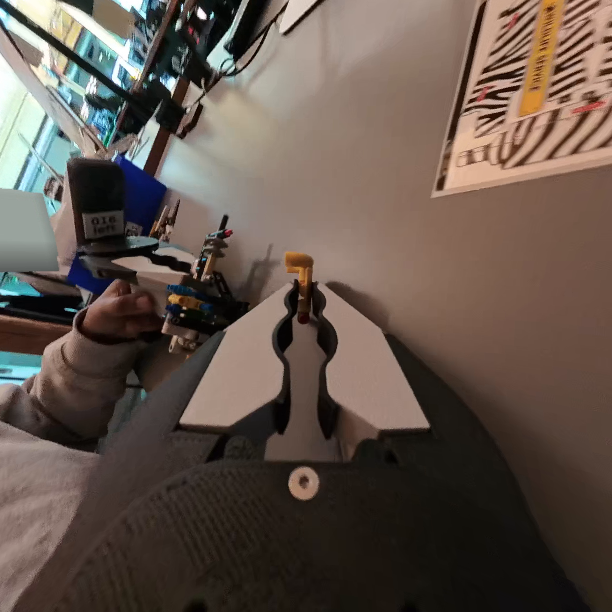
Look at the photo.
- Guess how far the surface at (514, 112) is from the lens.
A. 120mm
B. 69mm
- A.
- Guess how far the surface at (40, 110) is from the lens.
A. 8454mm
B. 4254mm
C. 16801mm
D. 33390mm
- B.
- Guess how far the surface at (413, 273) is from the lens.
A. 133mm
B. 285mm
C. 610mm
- A.
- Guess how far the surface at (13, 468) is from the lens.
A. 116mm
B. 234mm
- B.
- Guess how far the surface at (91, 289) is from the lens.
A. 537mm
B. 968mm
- A.
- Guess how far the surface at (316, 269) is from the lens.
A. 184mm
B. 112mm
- A.
